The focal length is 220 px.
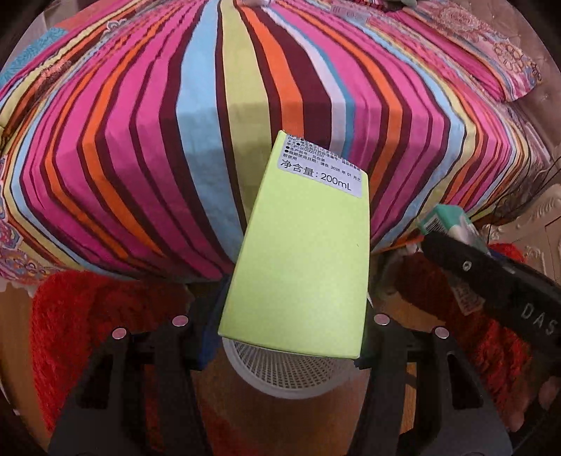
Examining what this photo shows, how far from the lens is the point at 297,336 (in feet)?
0.213

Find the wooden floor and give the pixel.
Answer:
(228, 414)

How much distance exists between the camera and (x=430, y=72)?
196 mm

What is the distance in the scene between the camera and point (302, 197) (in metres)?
0.081

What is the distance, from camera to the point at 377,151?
0.581 feet

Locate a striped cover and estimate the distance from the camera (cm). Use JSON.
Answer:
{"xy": [175, 140], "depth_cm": 13.8}

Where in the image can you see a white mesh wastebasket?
(283, 374)

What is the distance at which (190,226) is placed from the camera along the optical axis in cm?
21.9

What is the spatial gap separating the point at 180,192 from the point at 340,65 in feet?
0.626

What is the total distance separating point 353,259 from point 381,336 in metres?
0.032

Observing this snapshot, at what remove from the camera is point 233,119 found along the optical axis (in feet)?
0.456

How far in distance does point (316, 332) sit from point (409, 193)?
25.2cm

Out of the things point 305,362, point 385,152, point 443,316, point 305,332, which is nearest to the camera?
point 305,332

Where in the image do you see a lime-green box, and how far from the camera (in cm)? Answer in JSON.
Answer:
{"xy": [301, 253], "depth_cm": 7.4}

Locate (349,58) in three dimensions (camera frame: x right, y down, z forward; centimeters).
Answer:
(7.1, -17.5, 16.2)

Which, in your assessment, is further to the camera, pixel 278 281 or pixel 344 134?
pixel 344 134

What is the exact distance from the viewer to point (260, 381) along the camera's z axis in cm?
27.8

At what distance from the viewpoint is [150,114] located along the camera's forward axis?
125mm

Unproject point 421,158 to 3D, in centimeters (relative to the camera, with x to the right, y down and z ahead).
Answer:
(15.5, -7.6, 19.0)

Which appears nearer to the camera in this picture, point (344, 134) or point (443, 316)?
point (344, 134)

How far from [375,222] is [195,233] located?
24.3 centimetres
